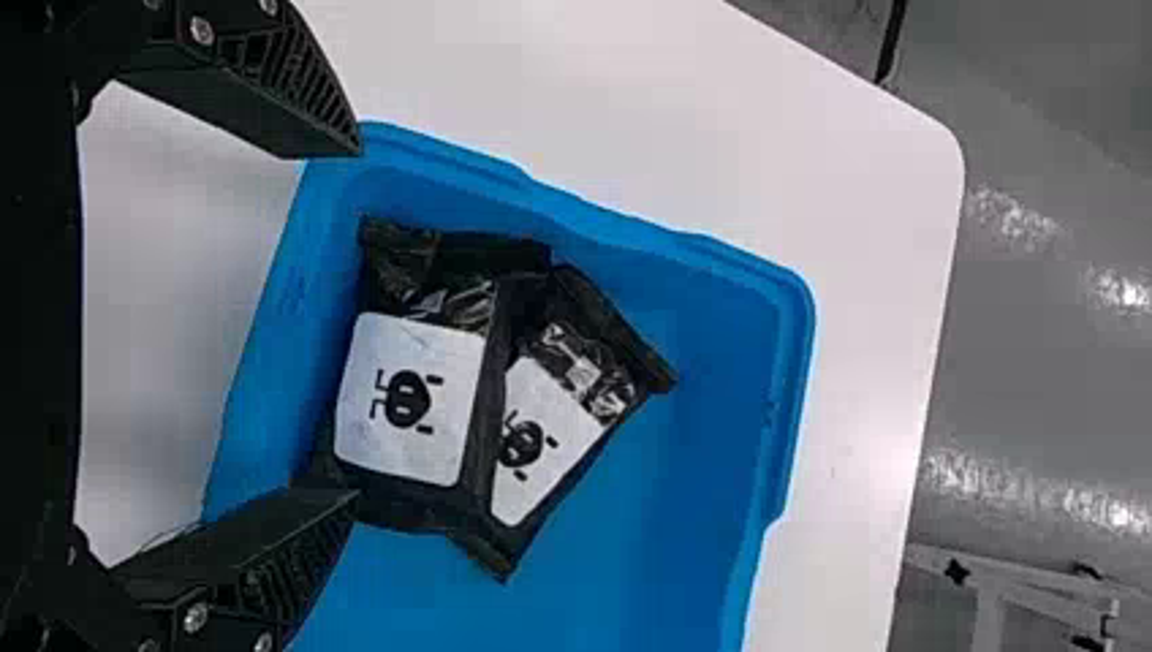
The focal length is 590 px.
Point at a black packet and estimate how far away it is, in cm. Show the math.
Location: (449, 283)
Opposite edges: (384, 525), (458, 235)
Size in pixels = sqrt((458 - 384)^2 + (525 - 235)^2) = 299 px
Actual size: about 13.3 cm
Depth = focal length * actual size / size in pixels = 590 * 13.3 / 299 = 26.2 cm
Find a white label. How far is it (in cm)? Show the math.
Location: (408, 381)
Opposite edges: (391, 472), (422, 323)
Size in pixels = sqrt((422 - 391)^2 + (472 - 323)^2) = 152 px
Actual size: about 6.3 cm
Depth = focal length * actual size / size in pixels = 590 * 6.3 / 152 = 24.5 cm
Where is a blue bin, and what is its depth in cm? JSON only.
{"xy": [637, 569], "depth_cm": 33.0}
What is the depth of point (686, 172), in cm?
36.2
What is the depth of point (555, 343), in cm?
28.9
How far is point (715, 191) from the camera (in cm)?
37.0
